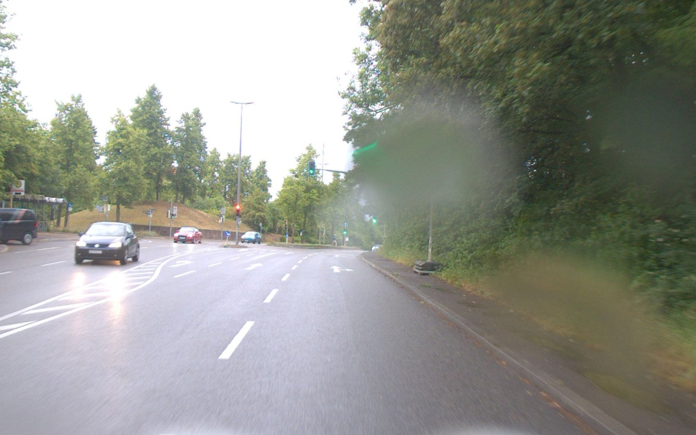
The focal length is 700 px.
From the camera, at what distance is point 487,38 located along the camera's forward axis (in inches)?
363

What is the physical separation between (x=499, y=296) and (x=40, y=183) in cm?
4466

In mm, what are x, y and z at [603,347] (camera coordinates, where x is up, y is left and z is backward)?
(-1508, -3113, -8590)

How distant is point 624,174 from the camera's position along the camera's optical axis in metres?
13.3

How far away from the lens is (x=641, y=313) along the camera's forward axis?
28.1 ft

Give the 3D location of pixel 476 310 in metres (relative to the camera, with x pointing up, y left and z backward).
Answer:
(-1.54, -2.25, -12.25)

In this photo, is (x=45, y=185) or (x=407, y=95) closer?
(x=407, y=95)

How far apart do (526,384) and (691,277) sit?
3.23 metres

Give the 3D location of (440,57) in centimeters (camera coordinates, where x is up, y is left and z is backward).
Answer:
(247, -149, -1139)

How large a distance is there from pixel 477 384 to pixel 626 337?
2.21 metres

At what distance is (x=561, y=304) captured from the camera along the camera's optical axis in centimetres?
1020

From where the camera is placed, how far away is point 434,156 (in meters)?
23.3

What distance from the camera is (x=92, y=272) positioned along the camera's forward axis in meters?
20.2

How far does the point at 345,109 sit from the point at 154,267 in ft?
27.0

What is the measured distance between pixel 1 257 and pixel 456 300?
64.6 feet

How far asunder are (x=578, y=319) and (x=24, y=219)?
35218 mm

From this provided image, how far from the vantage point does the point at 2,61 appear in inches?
1633

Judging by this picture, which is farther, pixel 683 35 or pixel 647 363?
pixel 683 35

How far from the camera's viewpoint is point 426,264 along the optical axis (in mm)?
22476

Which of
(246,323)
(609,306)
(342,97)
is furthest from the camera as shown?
(342,97)

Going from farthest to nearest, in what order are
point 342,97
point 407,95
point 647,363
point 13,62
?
point 13,62, point 342,97, point 407,95, point 647,363

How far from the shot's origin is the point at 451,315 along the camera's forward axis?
1178 centimetres

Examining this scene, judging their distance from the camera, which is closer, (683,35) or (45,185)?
(683,35)
